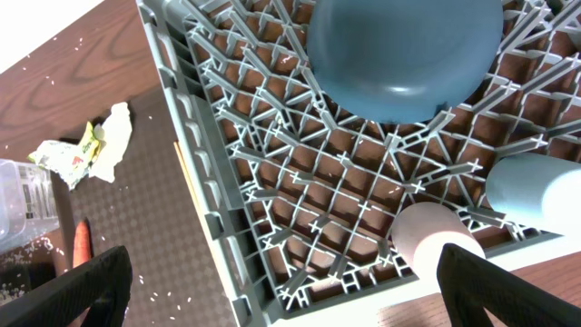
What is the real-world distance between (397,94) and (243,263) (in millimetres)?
246

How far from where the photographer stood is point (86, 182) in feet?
1.626

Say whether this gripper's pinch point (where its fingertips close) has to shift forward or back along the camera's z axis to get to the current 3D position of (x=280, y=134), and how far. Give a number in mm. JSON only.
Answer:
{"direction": "forward", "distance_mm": 228}

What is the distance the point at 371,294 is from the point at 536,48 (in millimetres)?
332

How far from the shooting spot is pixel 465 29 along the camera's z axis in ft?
0.878

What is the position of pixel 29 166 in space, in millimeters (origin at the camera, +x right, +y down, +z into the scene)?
(-422, 8, 477)

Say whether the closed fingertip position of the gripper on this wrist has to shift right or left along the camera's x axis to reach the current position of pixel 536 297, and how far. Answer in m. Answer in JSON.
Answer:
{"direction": "right", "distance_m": 0.054}

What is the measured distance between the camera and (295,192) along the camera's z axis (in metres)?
0.392

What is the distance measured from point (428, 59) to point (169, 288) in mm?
449

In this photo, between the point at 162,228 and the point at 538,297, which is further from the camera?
the point at 162,228

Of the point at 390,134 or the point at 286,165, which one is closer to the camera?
the point at 390,134

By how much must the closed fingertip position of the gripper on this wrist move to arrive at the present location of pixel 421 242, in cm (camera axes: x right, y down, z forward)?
(11.7, 3.5, 16.1)

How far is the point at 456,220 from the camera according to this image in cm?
28.8

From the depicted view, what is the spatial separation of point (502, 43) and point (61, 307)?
0.419 meters

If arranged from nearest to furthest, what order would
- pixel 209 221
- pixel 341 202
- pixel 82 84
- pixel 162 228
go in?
pixel 209 221
pixel 341 202
pixel 162 228
pixel 82 84

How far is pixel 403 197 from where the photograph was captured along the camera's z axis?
344mm

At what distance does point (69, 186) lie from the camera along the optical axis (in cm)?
49.9

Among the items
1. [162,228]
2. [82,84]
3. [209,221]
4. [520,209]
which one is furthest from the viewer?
[82,84]

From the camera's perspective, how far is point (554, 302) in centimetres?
6.2

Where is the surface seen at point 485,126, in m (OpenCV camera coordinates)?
(0.227, -0.040, 0.335)

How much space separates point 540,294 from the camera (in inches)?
2.52

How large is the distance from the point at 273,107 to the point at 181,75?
12.8 centimetres

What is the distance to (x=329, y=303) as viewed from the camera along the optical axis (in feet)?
1.158

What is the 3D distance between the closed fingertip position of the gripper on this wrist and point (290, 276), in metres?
0.300

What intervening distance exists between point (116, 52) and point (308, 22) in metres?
0.342

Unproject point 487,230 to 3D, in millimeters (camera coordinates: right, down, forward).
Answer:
(226, 77, 330)
